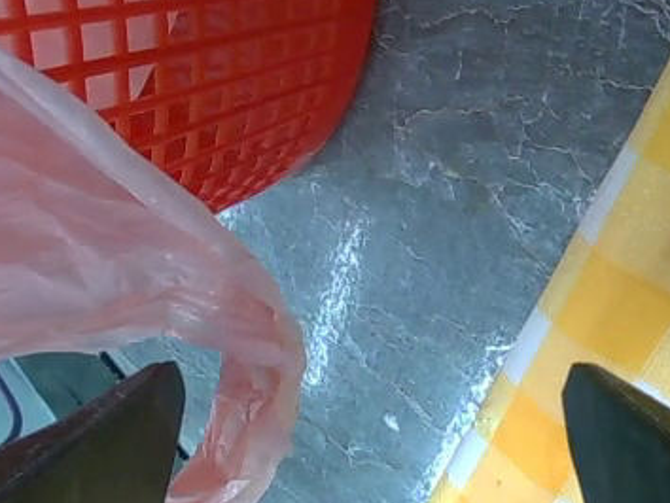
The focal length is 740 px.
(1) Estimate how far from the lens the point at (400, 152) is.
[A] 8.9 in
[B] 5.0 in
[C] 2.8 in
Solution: A
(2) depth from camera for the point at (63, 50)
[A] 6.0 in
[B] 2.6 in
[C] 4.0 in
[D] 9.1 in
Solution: A
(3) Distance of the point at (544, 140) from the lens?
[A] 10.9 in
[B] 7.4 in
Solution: B
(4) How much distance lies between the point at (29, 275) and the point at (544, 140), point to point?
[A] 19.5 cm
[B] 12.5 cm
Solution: B
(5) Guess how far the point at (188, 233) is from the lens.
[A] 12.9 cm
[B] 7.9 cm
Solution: A
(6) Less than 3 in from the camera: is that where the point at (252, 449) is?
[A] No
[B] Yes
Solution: A
